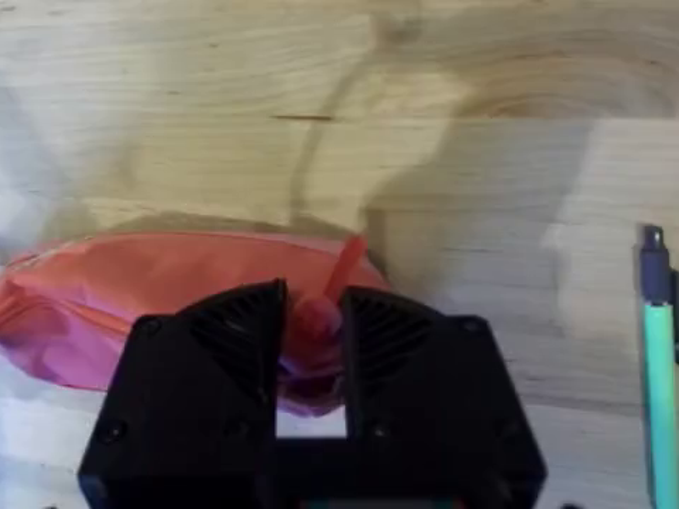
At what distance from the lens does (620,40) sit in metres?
0.219

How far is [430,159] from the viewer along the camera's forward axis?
0.801ft

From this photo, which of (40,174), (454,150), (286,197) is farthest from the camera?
(40,174)

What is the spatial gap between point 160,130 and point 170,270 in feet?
0.300

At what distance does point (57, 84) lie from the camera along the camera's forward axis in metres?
0.271

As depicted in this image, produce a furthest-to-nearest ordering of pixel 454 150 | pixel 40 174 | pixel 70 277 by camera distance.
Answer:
pixel 40 174
pixel 454 150
pixel 70 277

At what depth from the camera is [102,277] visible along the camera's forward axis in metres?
0.215

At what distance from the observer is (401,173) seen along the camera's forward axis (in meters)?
0.248

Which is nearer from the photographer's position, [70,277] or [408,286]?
[70,277]

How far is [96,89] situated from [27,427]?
0.229 meters

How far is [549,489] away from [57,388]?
0.292 meters

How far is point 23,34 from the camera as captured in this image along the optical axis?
0.268 meters

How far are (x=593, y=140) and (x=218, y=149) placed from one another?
0.174 m

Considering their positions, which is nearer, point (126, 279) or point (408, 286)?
point (126, 279)

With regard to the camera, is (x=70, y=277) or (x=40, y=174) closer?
(x=70, y=277)

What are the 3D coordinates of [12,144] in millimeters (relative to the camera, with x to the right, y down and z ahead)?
(-188, -63, 285)

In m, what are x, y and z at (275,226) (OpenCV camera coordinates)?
(-0.033, -0.014, 0.266)

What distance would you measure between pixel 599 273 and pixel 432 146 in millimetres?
95

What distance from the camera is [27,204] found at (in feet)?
0.960

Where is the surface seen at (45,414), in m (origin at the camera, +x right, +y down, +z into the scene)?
(-0.192, 0.105, 0.328)

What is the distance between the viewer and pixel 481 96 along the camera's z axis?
0.234 metres

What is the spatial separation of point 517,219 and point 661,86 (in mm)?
77

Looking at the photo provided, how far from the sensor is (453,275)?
25.5 cm
